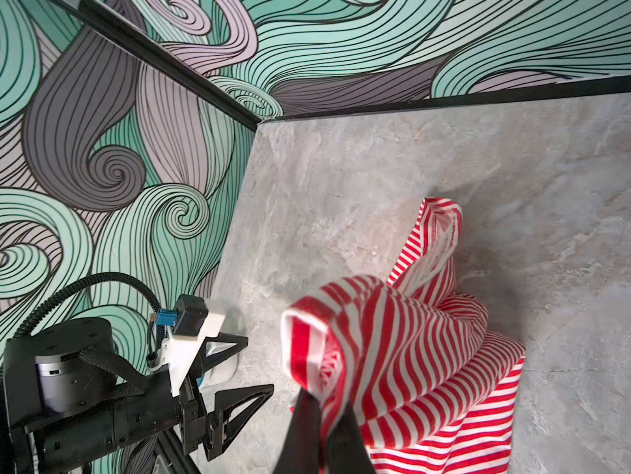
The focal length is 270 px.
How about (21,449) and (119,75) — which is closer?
(21,449)

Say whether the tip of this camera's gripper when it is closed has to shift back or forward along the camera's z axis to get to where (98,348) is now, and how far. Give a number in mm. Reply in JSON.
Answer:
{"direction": "forward", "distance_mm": 152}

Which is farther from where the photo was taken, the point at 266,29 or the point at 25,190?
the point at 25,190

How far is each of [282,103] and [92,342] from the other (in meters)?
0.51

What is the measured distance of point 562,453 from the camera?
0.24 meters

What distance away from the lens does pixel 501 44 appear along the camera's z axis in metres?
0.30

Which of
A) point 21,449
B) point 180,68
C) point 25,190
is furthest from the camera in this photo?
point 180,68

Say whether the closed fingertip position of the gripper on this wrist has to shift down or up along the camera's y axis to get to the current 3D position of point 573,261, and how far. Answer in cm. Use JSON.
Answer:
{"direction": "up", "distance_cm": 2.6}

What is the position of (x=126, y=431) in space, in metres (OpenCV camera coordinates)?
(-0.186, 0.178, 0.268)

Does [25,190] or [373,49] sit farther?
[25,190]

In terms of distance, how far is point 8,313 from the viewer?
0.45 meters

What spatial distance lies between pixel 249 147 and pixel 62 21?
37.9 cm

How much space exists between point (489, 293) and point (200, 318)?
1.052ft

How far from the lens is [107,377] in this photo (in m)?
0.26

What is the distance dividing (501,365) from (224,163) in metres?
0.65

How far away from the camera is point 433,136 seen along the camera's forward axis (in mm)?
377

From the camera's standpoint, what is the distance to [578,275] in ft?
0.85

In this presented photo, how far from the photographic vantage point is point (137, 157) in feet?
1.76

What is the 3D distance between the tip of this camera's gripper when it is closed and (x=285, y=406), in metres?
0.42

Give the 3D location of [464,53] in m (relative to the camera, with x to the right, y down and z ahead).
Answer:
(0.184, -0.212, 0.321)

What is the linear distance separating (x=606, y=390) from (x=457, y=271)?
0.508 ft

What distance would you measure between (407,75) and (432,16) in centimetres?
9.3

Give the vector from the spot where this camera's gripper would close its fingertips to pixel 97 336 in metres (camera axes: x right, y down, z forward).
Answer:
(-0.202, 0.036, 0.156)

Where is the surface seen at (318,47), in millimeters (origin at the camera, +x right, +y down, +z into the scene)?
(5, -261, 388)

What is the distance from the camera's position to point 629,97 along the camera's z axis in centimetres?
25.8

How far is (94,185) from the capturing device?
0.50 m

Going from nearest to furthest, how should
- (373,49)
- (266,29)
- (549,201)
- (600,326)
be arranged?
(600,326) → (549,201) → (373,49) → (266,29)
